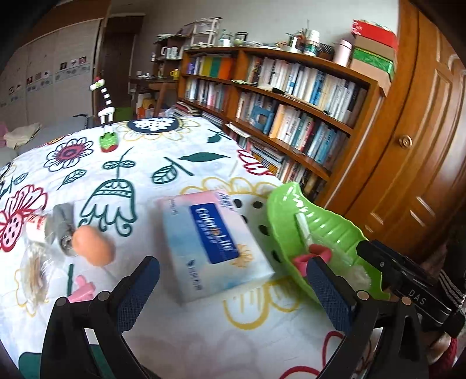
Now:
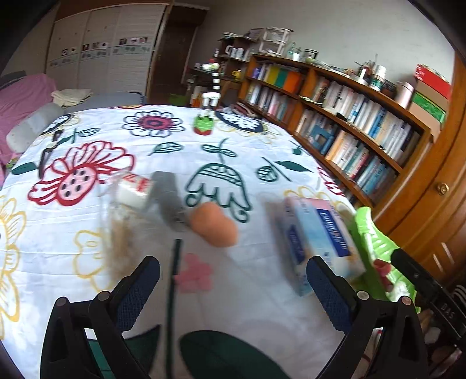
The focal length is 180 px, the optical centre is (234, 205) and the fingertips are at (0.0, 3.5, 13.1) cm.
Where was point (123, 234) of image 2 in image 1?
[34, 268]
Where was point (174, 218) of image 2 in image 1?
[64, 247]
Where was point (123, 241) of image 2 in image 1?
[35, 273]
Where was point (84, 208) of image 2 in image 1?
[17, 251]
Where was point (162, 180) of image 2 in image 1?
[57, 212]
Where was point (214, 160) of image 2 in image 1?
[110, 176]
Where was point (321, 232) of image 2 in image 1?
[190, 235]
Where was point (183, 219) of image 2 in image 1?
[70, 246]
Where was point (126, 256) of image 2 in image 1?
[37, 286]
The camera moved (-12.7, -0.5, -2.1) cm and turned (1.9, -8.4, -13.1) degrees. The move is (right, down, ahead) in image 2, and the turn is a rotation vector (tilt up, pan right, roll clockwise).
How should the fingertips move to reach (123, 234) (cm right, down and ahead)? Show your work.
Match in image 1: (34, 268)
Lens distortion: too large to triangulate
Depth: about 16.9 cm
Right of the camera: about -12.3 cm
Down from the camera: about 3.2 cm
Offset = (right, down, depth) - fingertips = (-12.3, 3.2, 16.9) - (0.0, 3.5, 13.1) = (-12.3, -0.3, 3.8) cm
Is that point where the fingertips would close? no
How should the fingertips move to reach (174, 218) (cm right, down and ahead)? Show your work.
Match in image 1: (64, 247)
Lens distortion: too large to triangulate
Depth: about 19.1 cm
Right of the camera: about -6.6 cm
Down from the camera: about 1.5 cm
Offset = (right, down, depth) - fingertips = (-6.6, 1.5, 19.1) - (0.0, 3.5, 13.1) = (-6.6, -2.0, 6.0) cm
Is that point where the fingertips would close? no
